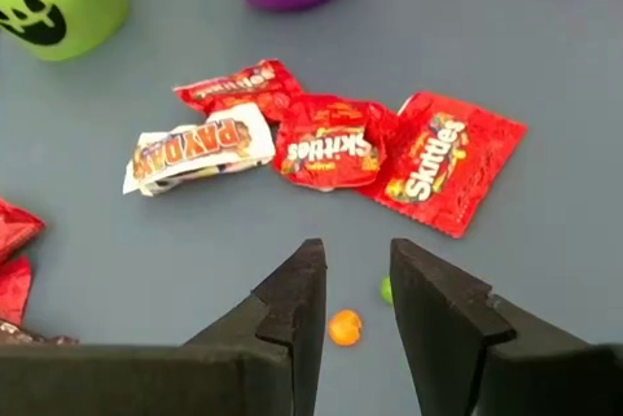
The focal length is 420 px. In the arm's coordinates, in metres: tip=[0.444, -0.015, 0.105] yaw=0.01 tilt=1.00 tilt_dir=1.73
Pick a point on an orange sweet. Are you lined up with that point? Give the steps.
Orange sweet: at (345, 324)
Going straight down, the gripper lands at: (397, 366)
Error right in the picture ≈ -0.022 m
Error up in the picture ≈ 0.019 m
Picture right, in the arm's axes = (cos(yaw), sin(yaw)) = (cos(0.01), sin(0.01)) = (1.000, 0.010)
Picture up, in the arm's axes = (-sin(yaw), cos(yaw)) = (-0.010, 1.000)
Move = error right · picture right + error up · picture up = -0.022 · (1.000, 0.010) + 0.019 · (-0.010, 1.000) = (-0.022, 0.019) m
Target = tip + move = (0.444, -0.015) + (-0.022, 0.019) = (0.422, 0.004) m
Length of the move = √((-0.022)² + 0.019²) = 0.029 m
Lined up (within 0.02 m)? 0.029 ≥ 0.02, so no
